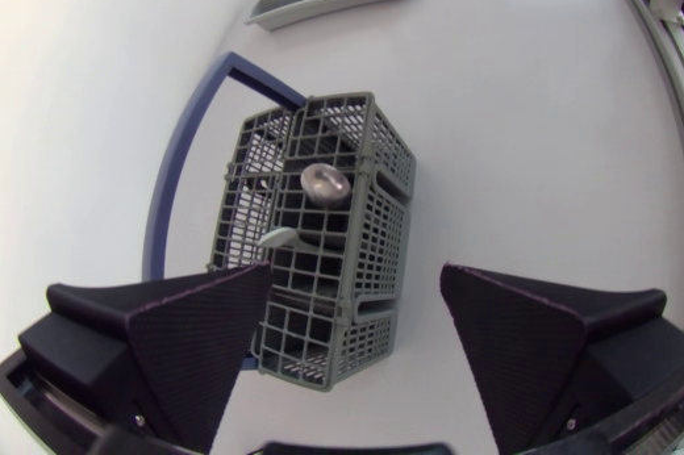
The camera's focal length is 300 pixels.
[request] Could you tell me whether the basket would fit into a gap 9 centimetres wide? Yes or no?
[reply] No
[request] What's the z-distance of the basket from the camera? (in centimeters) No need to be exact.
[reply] 22
